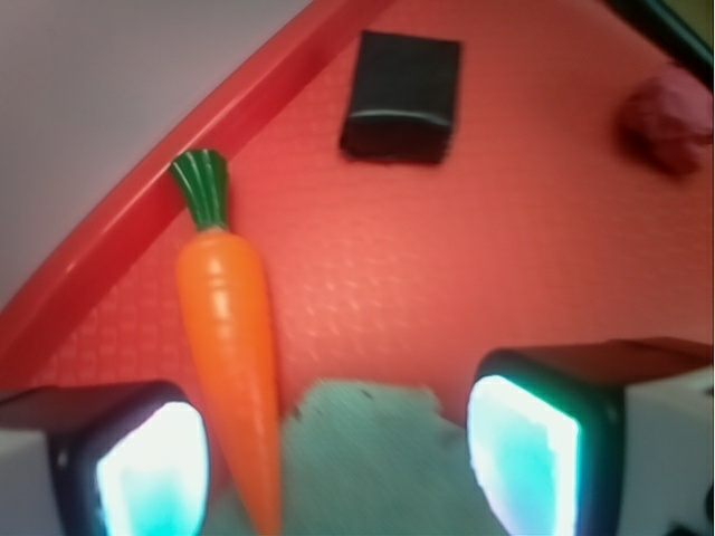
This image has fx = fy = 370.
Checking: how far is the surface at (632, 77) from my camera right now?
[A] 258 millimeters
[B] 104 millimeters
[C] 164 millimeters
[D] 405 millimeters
C

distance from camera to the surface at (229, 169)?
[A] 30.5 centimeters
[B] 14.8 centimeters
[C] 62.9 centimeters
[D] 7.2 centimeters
B

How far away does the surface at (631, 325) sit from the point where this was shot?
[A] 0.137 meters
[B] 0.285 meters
A

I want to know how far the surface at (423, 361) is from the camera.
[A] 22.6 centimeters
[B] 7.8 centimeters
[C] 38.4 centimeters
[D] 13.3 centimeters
D

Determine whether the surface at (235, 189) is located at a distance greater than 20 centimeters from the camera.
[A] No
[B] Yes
A

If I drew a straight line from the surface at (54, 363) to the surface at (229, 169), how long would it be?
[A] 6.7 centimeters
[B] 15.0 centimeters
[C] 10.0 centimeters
C

